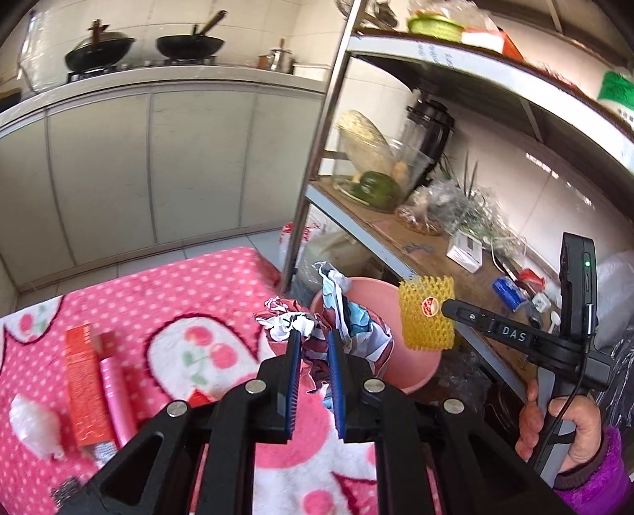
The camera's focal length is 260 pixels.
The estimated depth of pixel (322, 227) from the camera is 102.0 cm.
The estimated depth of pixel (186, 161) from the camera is 82.7 cm.
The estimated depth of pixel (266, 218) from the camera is 124.5 cm.
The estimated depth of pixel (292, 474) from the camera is 16.8 cm.
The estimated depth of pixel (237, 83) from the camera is 74.0 cm.
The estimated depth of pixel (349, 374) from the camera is 8.0 cm.
